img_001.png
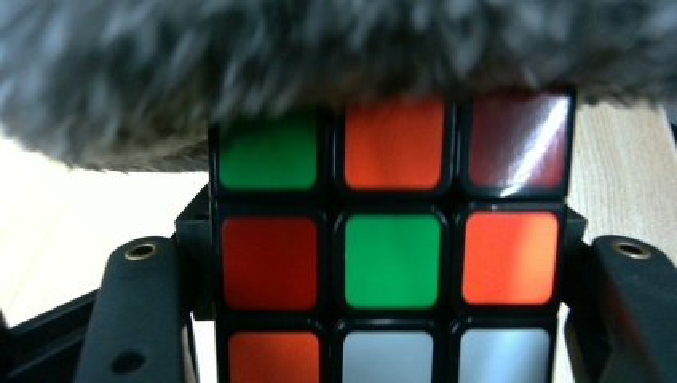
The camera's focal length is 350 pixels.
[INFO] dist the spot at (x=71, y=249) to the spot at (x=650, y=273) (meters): 0.250
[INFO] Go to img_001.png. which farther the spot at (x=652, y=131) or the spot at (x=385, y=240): spot at (x=652, y=131)
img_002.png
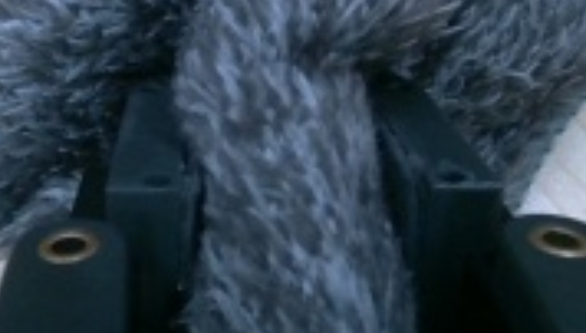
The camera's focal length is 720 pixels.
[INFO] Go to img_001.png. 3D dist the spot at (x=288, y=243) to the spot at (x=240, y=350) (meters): 0.025
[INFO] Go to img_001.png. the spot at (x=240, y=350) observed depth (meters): 0.070
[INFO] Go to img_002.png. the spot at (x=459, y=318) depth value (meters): 0.079
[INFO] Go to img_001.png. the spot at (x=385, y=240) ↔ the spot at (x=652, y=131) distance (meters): 0.186
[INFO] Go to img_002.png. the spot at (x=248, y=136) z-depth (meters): 0.075
